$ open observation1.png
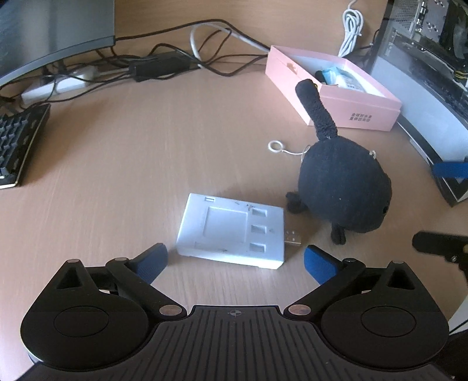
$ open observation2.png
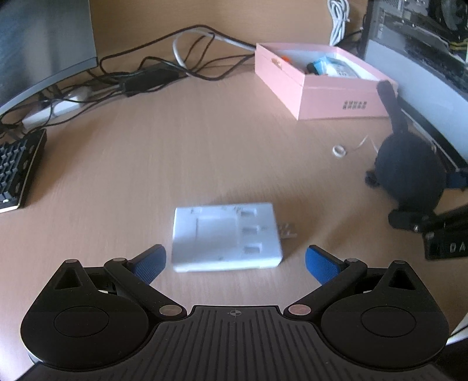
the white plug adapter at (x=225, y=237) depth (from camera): 16 centimetres.
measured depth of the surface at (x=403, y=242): 16 centimetres.
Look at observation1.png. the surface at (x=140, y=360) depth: 4 centimetres.
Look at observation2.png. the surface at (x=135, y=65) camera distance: 37 centimetres.
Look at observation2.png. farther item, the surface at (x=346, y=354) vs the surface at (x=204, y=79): The surface at (x=204, y=79).
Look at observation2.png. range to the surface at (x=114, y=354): 4 centimetres.
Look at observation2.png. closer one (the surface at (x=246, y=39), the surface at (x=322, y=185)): The surface at (x=322, y=185).
